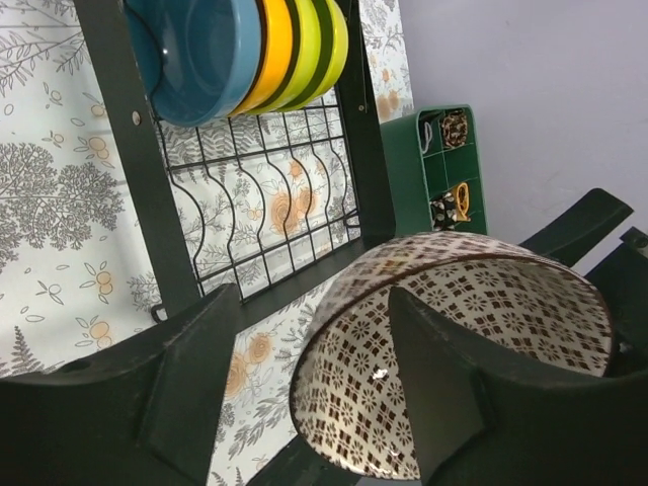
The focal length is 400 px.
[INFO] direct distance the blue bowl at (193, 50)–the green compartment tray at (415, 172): 0.31 m
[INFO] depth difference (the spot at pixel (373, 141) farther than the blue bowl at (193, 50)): 0.17 m
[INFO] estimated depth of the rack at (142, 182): 0.26 m
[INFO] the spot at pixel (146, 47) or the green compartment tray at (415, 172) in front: The spot at pixel (146, 47)
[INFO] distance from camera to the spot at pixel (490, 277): 0.17 m
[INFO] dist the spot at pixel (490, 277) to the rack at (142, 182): 0.22 m
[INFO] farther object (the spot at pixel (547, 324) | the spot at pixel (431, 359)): The spot at pixel (547, 324)
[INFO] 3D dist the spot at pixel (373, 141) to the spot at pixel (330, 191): 0.08 m
